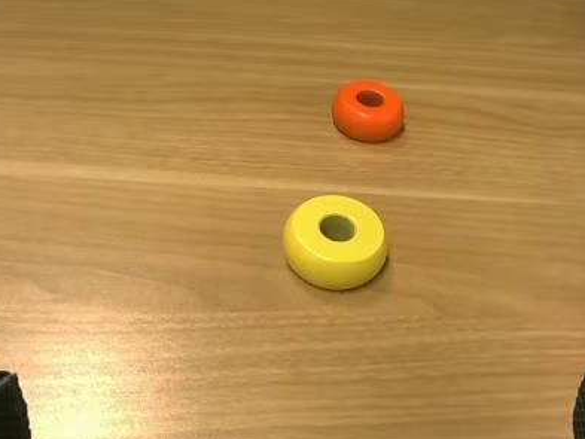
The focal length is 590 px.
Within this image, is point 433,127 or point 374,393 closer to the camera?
point 374,393

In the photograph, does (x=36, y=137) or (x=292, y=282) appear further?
(x=36, y=137)

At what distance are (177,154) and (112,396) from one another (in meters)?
0.14

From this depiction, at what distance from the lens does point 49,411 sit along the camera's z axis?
0.695 feet

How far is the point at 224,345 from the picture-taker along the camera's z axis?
0.24m

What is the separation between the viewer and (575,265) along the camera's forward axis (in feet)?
0.96

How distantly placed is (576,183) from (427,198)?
3.81 inches

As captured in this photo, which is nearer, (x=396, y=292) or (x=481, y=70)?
(x=396, y=292)

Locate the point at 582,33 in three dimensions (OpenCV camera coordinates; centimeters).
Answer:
(24.5, -15.7, 48.3)

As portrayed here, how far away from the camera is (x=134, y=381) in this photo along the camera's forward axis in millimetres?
224

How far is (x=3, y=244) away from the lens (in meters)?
0.26

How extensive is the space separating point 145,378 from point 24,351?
1.92 inches

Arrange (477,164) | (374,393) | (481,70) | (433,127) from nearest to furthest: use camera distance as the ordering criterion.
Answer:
(374,393), (477,164), (433,127), (481,70)

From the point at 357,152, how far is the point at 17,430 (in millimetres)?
277

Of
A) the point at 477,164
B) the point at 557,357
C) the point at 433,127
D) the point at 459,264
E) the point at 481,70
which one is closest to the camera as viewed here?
the point at 557,357

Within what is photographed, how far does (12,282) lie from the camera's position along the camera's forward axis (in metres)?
0.25

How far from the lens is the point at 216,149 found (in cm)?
32.6

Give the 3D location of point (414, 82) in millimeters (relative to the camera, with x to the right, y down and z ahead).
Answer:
(84, -94, 398)

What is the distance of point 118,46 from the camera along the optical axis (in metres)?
0.39

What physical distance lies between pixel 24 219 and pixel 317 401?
0.16 m

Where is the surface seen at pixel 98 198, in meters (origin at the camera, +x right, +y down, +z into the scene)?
(-0.096, -0.010, 0.289)

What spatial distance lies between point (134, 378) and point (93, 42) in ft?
0.84

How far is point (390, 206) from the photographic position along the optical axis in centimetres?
30.8
